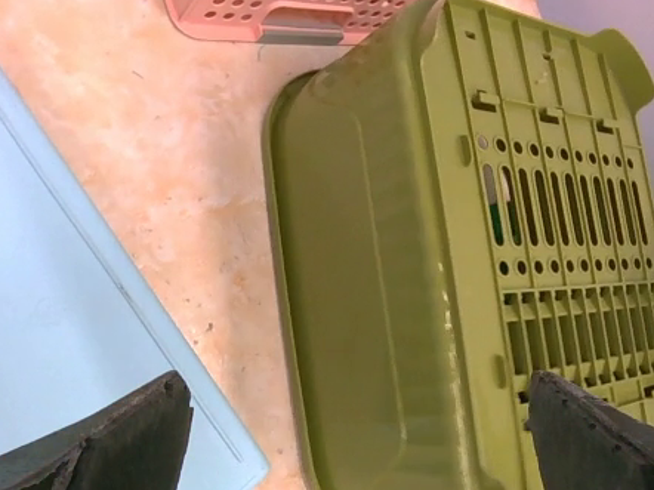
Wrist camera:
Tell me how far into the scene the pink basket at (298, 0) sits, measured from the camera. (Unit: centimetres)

41.9 centimetres

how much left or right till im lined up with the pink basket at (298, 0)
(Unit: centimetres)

left 4.7 centimetres

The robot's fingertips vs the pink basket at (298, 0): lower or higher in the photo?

lower

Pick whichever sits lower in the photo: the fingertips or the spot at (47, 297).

the fingertips

